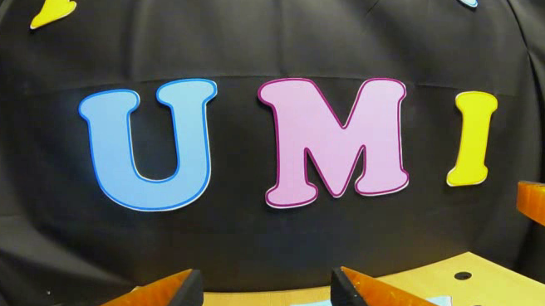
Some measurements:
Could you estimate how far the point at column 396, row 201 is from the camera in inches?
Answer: 23.2 inches.
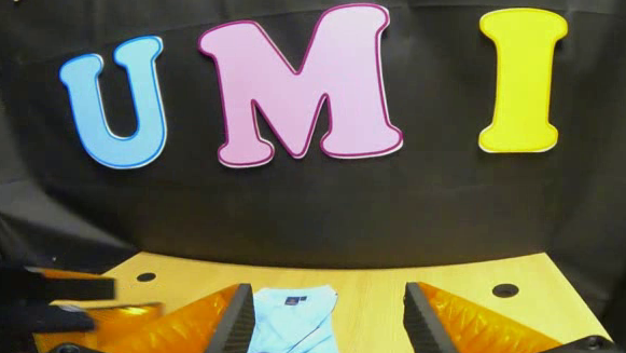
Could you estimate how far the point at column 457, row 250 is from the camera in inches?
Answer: 27.9 inches.
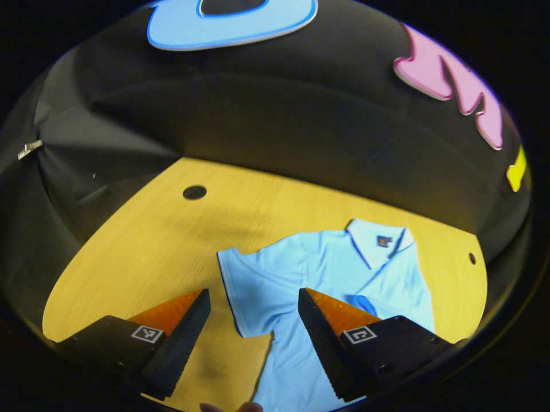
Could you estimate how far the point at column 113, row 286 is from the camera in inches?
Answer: 6.9 inches.
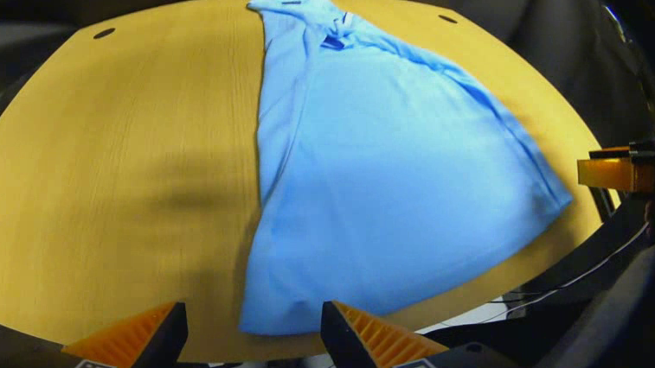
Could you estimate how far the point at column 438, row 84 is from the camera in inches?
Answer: 13.5 inches.
